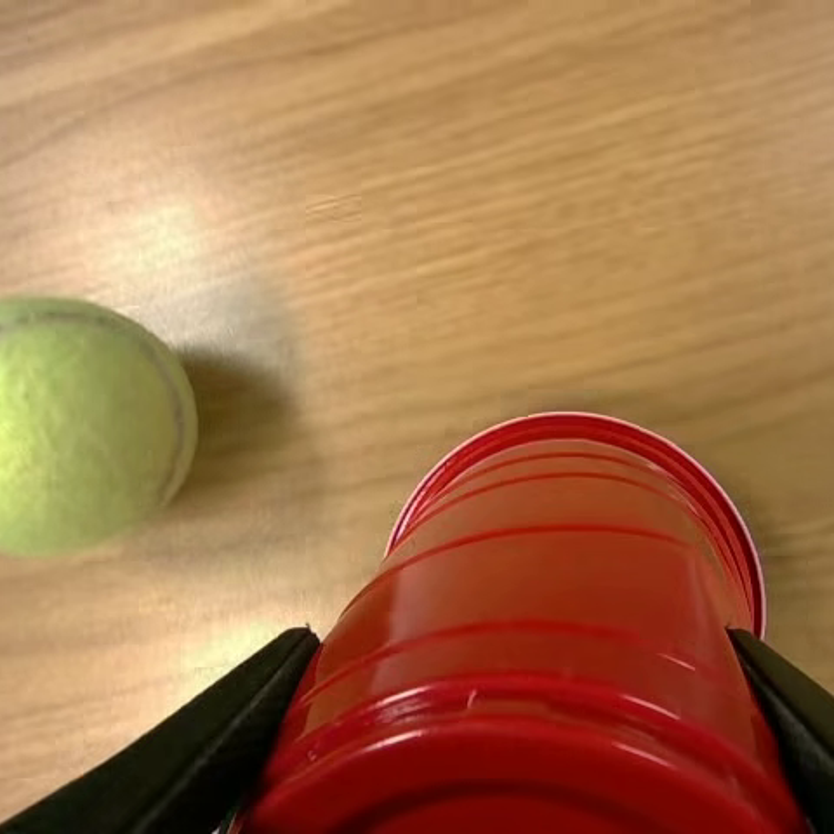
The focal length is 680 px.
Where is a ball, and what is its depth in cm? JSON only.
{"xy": [70, 423], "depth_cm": 14.7}
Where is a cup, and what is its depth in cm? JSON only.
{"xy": [556, 668], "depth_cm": 7.0}
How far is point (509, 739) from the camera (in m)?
0.07
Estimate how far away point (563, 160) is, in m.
0.20
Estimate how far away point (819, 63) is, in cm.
19.6
